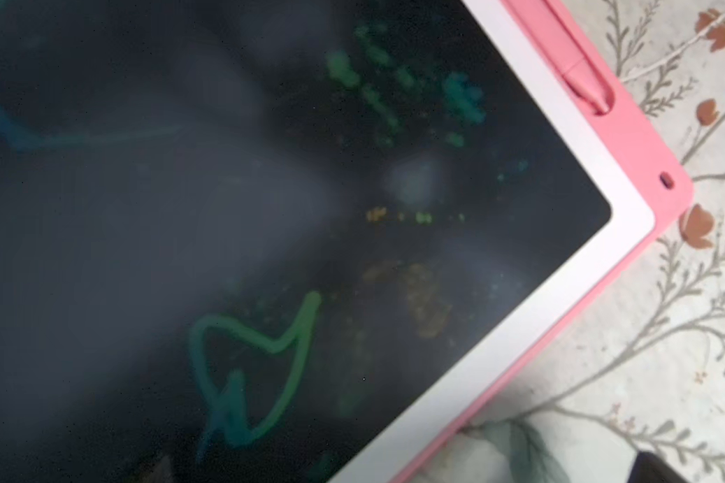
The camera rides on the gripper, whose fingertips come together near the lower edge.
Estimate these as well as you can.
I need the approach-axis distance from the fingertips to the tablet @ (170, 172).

About 3.9 centimetres.

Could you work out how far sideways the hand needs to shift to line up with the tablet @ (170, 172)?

5.2 centimetres left.

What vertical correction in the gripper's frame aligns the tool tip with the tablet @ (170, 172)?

4.5 centimetres up.

